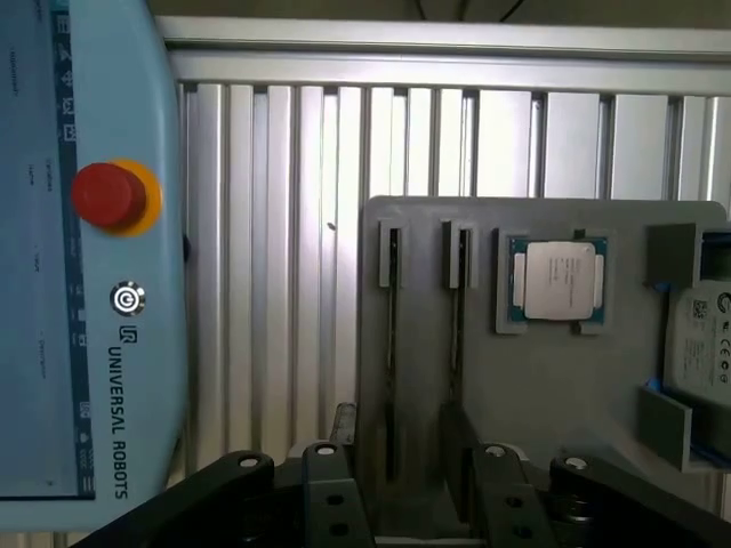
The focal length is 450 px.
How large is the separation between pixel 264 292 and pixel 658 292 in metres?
0.229

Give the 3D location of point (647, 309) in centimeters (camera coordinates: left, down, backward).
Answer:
(-16.3, 1.8, -25.6)

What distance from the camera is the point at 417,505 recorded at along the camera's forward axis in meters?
0.261

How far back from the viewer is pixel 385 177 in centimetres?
26.2

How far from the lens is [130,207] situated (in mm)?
203

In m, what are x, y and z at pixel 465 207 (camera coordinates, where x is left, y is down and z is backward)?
(-0.057, -0.041, -0.254)

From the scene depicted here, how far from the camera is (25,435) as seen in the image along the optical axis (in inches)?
9.19

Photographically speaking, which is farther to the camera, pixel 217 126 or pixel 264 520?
pixel 217 126

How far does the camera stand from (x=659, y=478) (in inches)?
10.32

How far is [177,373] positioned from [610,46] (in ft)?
0.988

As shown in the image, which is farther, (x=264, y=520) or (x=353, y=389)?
(x=353, y=389)

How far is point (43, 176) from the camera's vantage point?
22.3 centimetres

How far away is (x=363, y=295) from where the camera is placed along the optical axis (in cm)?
26.0

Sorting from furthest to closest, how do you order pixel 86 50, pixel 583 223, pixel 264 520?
1. pixel 583 223
2. pixel 86 50
3. pixel 264 520

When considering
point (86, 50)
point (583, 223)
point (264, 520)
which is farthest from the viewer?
point (583, 223)

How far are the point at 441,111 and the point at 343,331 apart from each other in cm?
14.1

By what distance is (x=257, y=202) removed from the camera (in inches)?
10.44

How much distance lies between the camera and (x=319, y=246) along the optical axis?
0.872ft

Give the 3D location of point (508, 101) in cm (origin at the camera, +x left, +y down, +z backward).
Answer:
(-8.4, -10.3, -25.9)

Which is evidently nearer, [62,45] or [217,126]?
[62,45]

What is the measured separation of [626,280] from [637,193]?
0.052 meters

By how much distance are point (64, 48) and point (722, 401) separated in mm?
361

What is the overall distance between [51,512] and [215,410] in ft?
0.304
